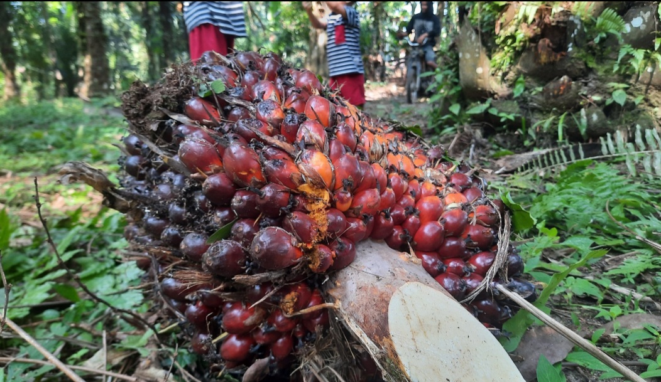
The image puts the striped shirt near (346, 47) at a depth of 3.60 metres.
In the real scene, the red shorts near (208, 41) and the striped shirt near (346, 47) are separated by 1.30 metres, point to point.
